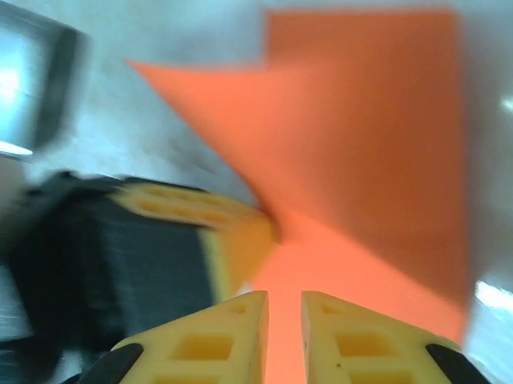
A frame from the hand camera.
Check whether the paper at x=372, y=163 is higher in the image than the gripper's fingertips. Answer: yes
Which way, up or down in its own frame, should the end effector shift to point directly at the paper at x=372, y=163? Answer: up
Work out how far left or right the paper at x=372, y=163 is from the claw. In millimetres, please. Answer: right: 29 millimetres
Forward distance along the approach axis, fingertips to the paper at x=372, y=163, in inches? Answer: ~1.5 inches
